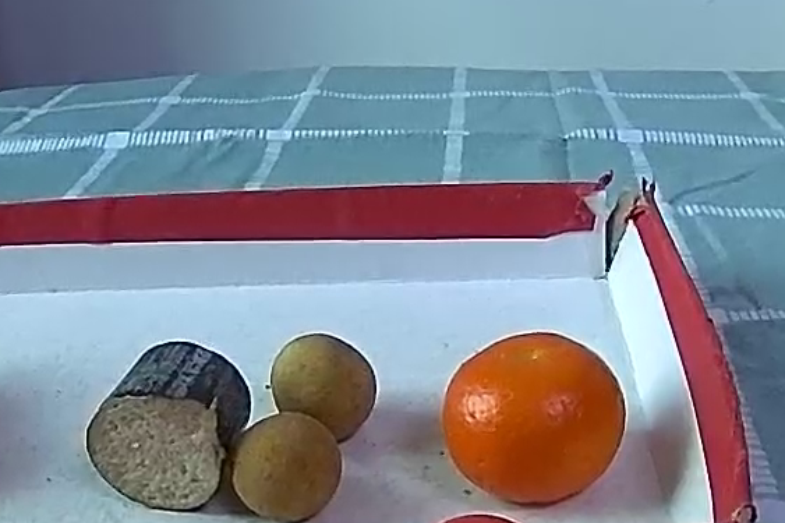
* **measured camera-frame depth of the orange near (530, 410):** 9.5 inches
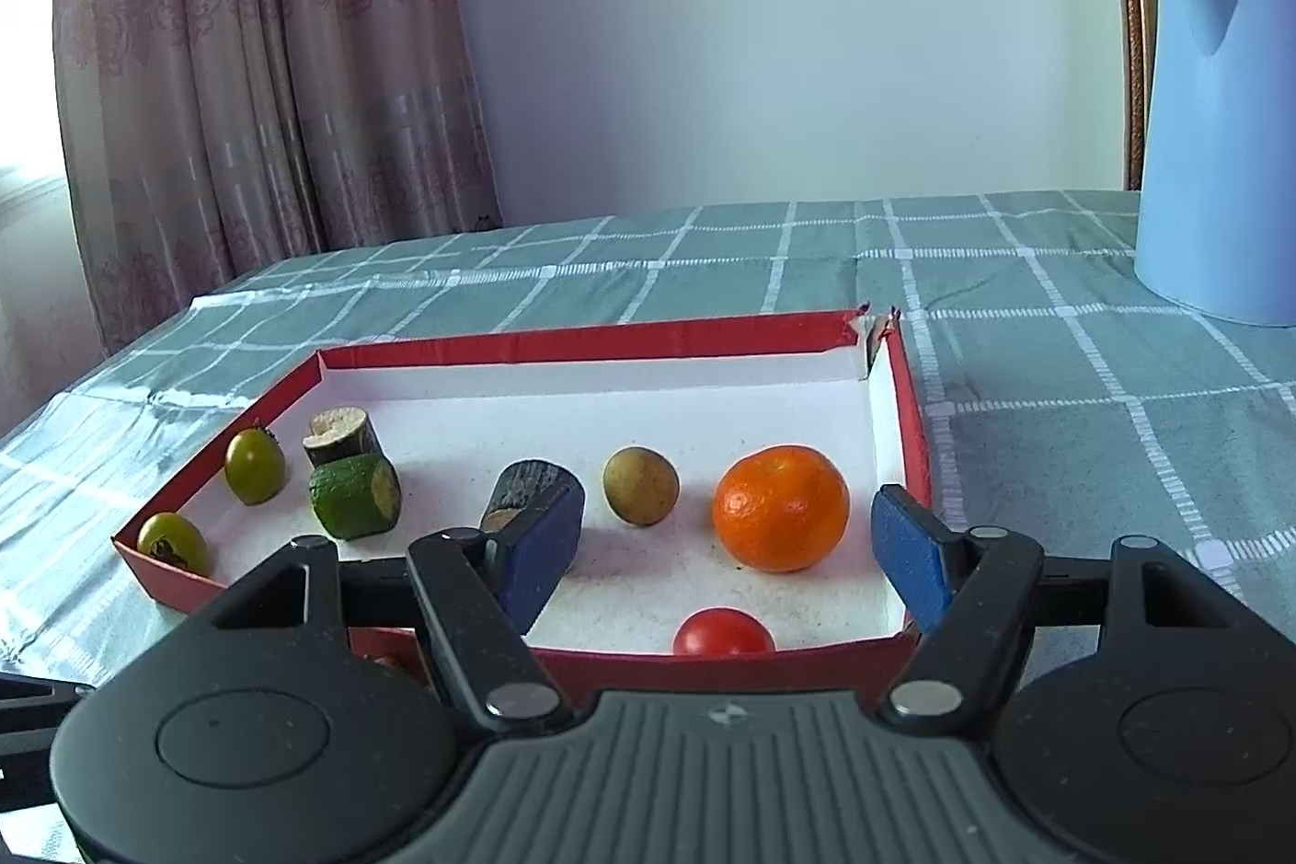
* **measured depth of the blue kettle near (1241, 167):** 12.2 inches
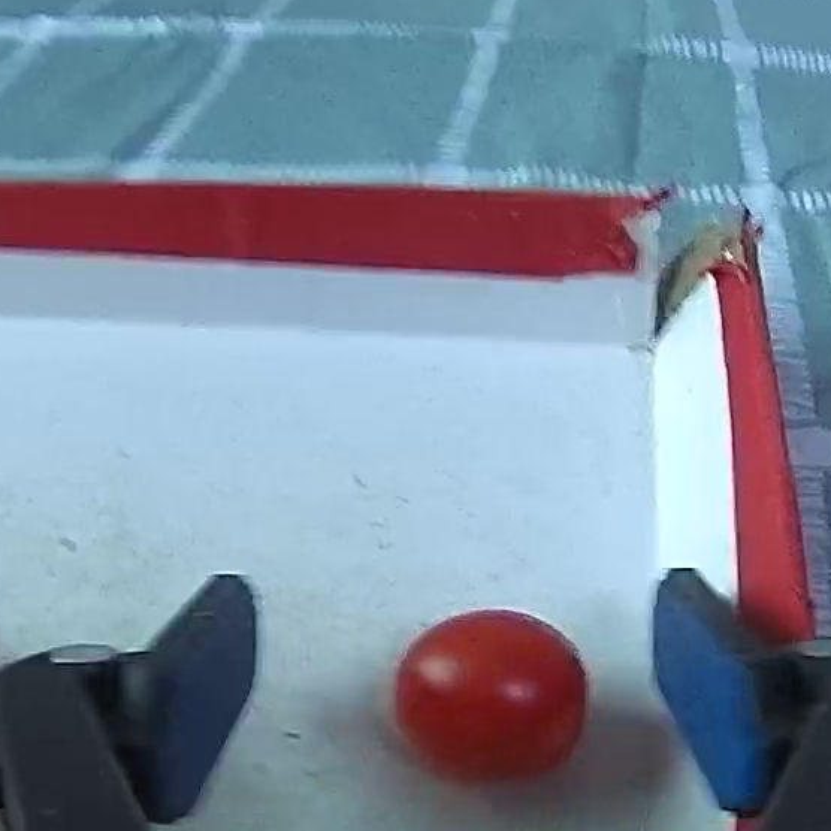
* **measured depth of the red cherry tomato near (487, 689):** 5.3 inches
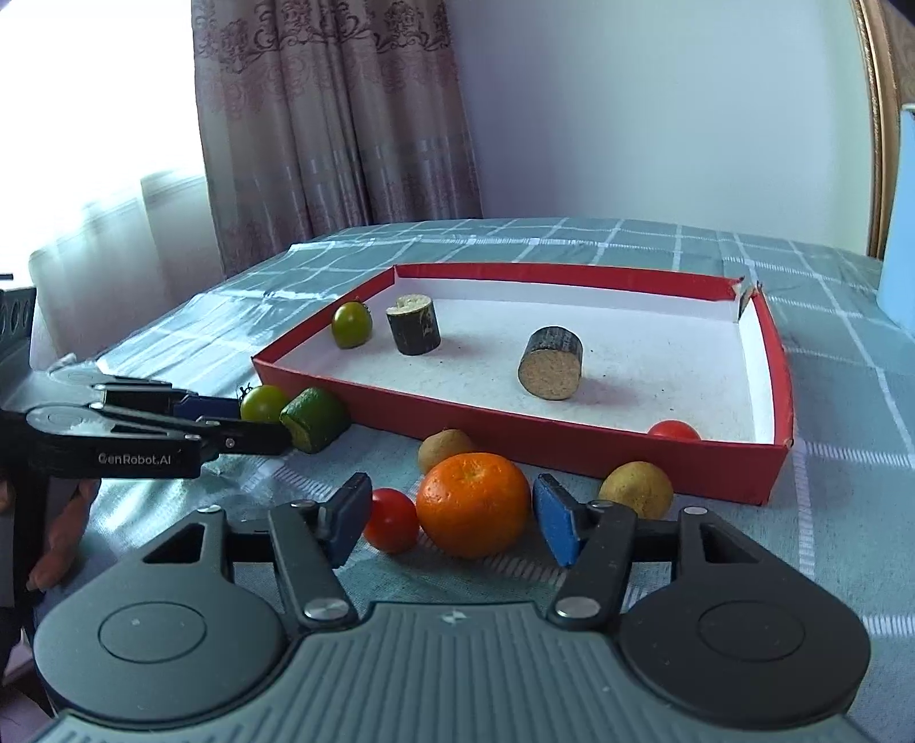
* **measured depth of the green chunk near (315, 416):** 8.8 inches
